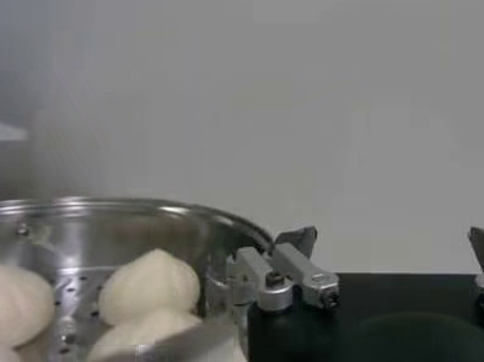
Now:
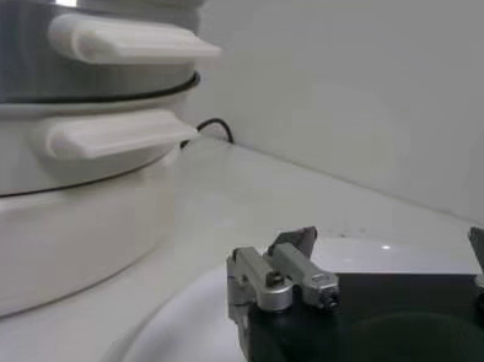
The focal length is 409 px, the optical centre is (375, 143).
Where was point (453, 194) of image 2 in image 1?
out of view
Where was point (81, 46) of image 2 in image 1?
out of view
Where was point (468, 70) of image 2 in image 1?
out of view
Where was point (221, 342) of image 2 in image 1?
out of view
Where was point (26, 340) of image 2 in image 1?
out of view
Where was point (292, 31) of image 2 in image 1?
[390, 233]
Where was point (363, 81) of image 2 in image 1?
hidden
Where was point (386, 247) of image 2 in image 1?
out of view
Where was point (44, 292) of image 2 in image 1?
out of view
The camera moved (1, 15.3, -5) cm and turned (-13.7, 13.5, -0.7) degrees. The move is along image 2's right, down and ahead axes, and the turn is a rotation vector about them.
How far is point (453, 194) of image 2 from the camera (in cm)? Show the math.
Match in image 1: out of view, so can't triangulate
Estimated depth ≈ 57.4 cm
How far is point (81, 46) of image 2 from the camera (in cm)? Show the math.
Match in image 1: out of view, so can't triangulate
Estimated depth ≈ 21.5 cm
